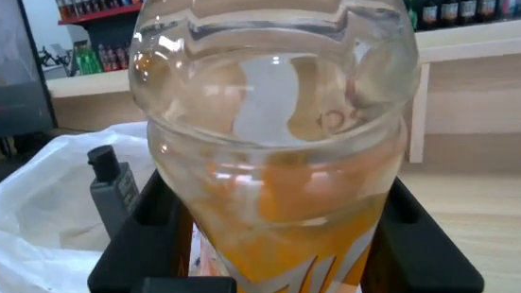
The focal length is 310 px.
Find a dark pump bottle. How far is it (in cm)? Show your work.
Location: (114, 190)
Edge pixels: (92, 197), (134, 179)
Size in pixels = sqrt((134 - 92)^2 + (197 - 179)^2) = 46 px
Real size: about 5.8 cm
Distance = focal length * real size / size in pixels = 310 * 5.8 / 46 = 39.1 cm
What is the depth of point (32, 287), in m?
0.323
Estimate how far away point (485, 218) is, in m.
0.367
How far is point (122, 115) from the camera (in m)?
0.750
